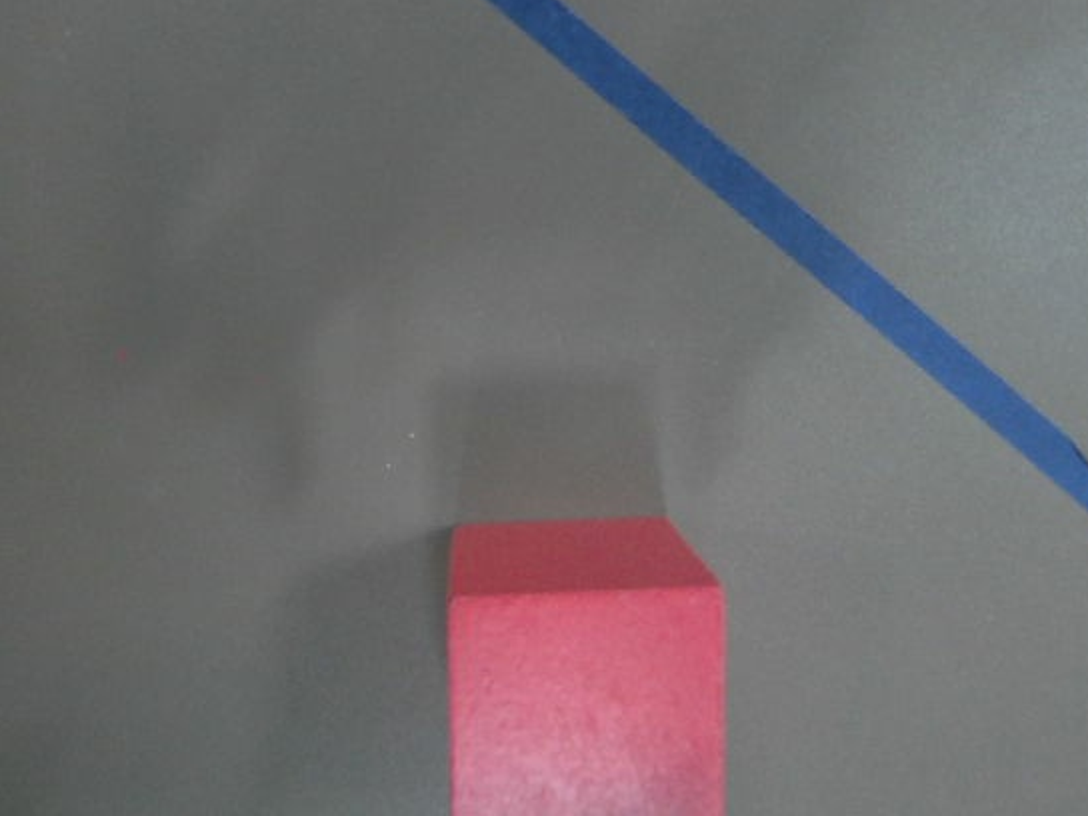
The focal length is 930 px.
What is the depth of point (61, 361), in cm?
19.9
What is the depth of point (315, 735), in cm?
20.4
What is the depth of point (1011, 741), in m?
0.21
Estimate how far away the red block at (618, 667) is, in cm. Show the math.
Real size: about 4.7 cm
Edge pixels: (451, 667), (723, 667)
Size in pixels = 723 - 451 = 272 px
Depth = focal length * real size / size in pixels = 930 * 4.7 / 272 = 16.1 cm
